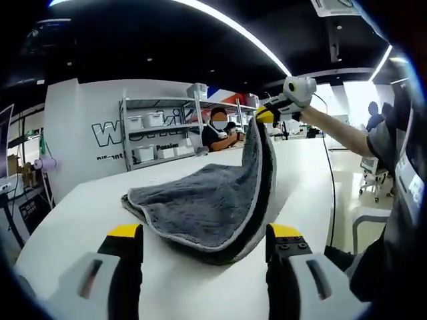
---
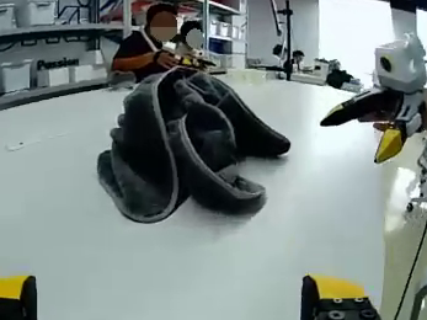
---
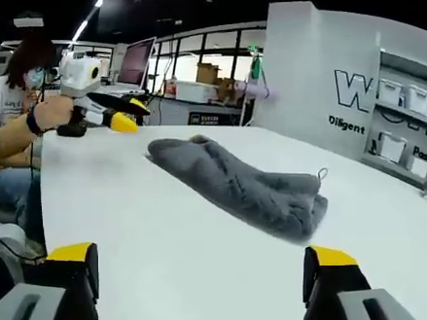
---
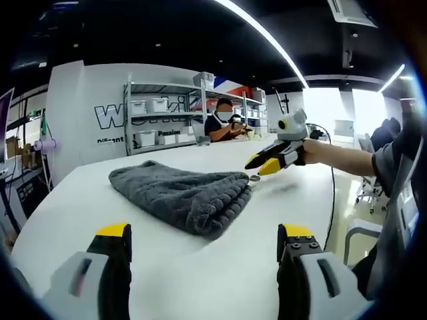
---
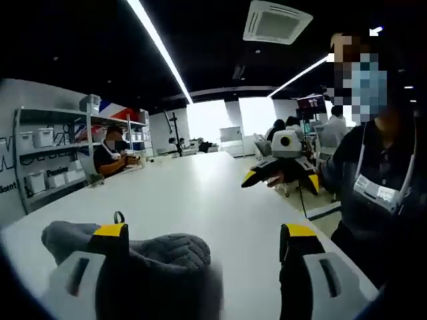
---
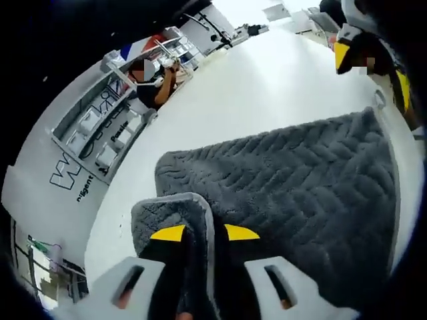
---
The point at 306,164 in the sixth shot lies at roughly 10.9 centimetres from the camera.
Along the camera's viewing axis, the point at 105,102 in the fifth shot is 333.3 centimetres out.
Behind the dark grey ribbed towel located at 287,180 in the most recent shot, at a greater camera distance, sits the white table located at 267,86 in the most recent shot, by 15.1 centimetres.
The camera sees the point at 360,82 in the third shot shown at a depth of 219.4 centimetres.
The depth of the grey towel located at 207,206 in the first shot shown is 22.3 centimetres.
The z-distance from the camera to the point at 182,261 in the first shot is 12.7 centimetres.
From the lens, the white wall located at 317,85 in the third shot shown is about 254.4 centimetres away.
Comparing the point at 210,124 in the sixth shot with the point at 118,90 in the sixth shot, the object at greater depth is the point at 118,90 in the sixth shot.
